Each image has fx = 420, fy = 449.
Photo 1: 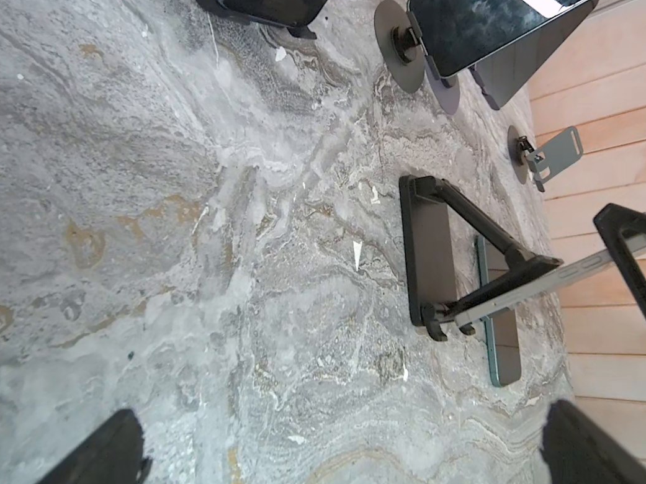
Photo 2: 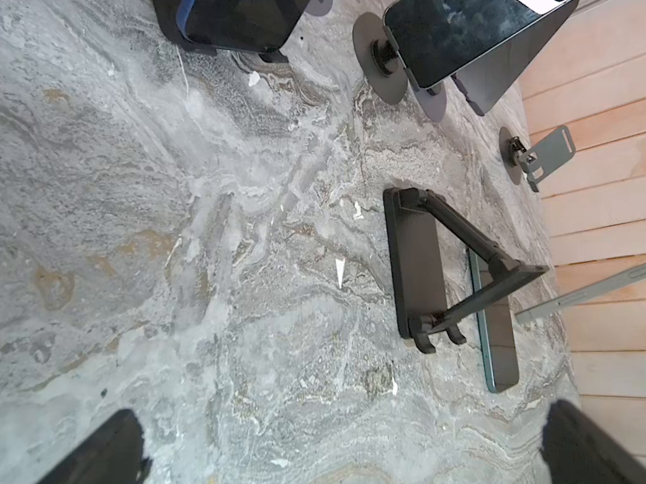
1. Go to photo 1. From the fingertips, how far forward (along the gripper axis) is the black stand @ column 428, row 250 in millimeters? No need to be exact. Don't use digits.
Two hundred twenty-seven millimetres
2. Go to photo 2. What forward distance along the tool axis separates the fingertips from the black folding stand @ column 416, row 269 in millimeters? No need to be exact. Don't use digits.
Two hundred twenty millimetres
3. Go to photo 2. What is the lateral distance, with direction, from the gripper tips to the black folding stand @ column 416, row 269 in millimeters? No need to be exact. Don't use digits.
Sixty-five millimetres to the right
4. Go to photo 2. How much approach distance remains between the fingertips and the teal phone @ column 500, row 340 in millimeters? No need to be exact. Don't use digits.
Two hundred sixty-four millimetres
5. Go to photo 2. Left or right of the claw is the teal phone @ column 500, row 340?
Right
